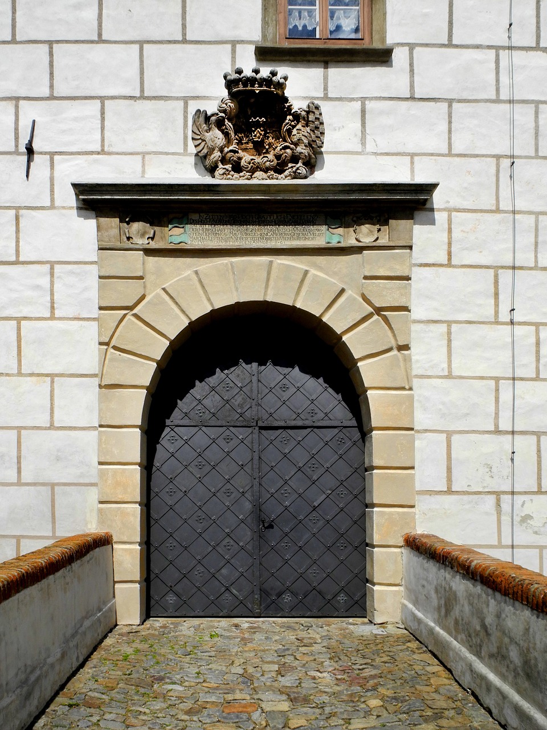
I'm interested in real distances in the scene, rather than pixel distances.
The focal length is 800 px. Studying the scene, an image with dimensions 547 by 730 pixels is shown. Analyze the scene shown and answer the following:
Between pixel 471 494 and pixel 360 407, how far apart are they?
3.71 ft

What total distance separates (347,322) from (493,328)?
3.88 ft

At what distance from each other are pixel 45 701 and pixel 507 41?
19.7 ft

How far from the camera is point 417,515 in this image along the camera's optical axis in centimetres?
629

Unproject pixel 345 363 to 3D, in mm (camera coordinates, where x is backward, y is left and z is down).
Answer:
(-6648, -602, -12)

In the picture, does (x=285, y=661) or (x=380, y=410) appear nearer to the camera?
(x=285, y=661)

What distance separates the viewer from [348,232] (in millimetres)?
6465

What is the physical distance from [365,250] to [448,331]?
0.93m

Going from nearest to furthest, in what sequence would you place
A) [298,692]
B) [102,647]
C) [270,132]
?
1. [298,692]
2. [102,647]
3. [270,132]

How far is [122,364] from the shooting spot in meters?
6.30

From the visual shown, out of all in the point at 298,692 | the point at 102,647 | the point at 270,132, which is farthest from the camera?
the point at 270,132

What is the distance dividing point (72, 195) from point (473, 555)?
4130 millimetres

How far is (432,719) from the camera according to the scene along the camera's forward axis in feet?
13.4

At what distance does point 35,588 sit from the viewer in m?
4.21

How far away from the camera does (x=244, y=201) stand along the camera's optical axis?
20.9 feet

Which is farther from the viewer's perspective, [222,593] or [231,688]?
[222,593]

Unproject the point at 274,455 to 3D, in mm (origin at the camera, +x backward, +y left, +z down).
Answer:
(-6680, -7, 762)

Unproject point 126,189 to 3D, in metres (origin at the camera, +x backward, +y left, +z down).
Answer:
(-6.28, 1.16, -1.38)

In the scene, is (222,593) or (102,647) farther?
(222,593)

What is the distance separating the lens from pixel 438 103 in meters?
6.57

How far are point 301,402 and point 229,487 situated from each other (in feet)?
3.06

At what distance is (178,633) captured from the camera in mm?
5965

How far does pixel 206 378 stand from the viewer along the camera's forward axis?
6781mm
